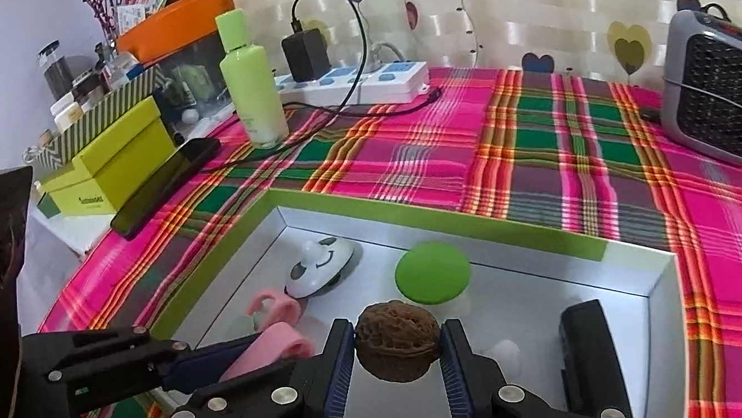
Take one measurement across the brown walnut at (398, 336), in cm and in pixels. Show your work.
Physical size ≈ 2.9 cm
Edge pixels: (398, 299), (398, 383)
Size in the image = 383 - 299 = 84 px
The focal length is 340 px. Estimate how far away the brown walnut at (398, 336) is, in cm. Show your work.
Depth = focal length · physical size / size in the image = 340 · 2.9 / 84 = 11.7 cm
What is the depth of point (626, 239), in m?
0.17
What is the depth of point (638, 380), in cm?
11.7
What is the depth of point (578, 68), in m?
0.37
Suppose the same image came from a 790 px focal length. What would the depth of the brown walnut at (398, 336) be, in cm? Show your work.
Depth = focal length · physical size / size in the image = 790 · 2.9 / 84 = 27.3 cm
